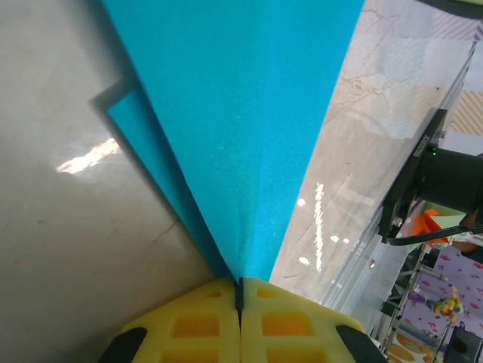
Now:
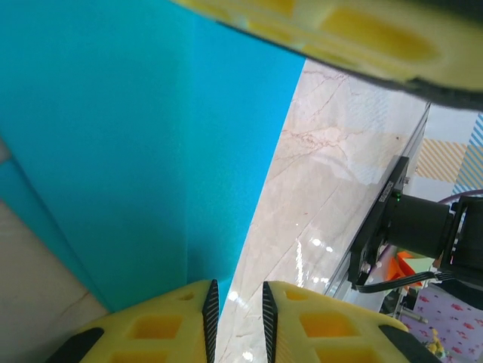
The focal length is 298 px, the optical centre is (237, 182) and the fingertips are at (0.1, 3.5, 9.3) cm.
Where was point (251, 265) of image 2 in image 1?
[300, 210]
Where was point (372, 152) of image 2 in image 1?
[412, 102]
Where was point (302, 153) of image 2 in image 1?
[350, 100]
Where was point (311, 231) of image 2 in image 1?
[352, 181]
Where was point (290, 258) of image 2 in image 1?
[333, 206]
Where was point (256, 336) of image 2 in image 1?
[299, 279]
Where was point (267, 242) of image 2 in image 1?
[315, 188]
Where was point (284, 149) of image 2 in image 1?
[335, 94]
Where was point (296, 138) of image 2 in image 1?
[347, 83]
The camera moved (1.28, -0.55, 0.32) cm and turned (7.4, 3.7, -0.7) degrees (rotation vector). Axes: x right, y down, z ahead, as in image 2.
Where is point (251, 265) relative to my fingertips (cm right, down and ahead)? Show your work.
In image 1: (300, 210)
Lens distortion: small
With the camera's turn undone = (300, 210) rotated by (-7.4, -3.7, 0.7) degrees = (281, 250)
Shift in x = 281 - 251 = 30 px
Pixels from centre = 281 - 237 = 44 px
Depth = (focal length * move right - pixels from centre * move ahead) / shift = (298 * 1.28 - 44 * 0.32) / 30 = (381.44 - 14.08) / 30 = 367.36 / 30 = 12.2 cm
Right of the camera = (x - centre x) * depth / focal length = (251 - 237) * 12.2 / 298 = 0.6 cm
Down from the camera = (y - centre y) * depth / focal length = (265 - 182) * 12.2 / 298 = 3.4 cm
From the fingertips = (right, down, depth) - fingertips = (0.6, 3.4, 12.2) - (0.1, 3.5, 9.3) = (0.5, -0.1, 2.9) cm
Would the fingertips close on that exact spot? no
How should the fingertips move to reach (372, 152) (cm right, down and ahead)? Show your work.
In image 1: (412, 102)
Lens distortion: small, but the shift is too small to rely on once the turn is undone
Depth: about 25.4 cm
Right of the camera = (x - centre x) * depth / focal length = (372 - 237) * 25.4 / 298 = 11.5 cm
Down from the camera = (y - centre y) * depth / focal length = (152 - 182) * 25.4 / 298 = -2.6 cm
From the fingertips = (right, down, depth) - fingertips = (11.5, -2.6, 25.4) - (0.1, 3.5, 9.3) = (11.4, -6.1, 16.1) cm
Would the fingertips close on that exact spot? no
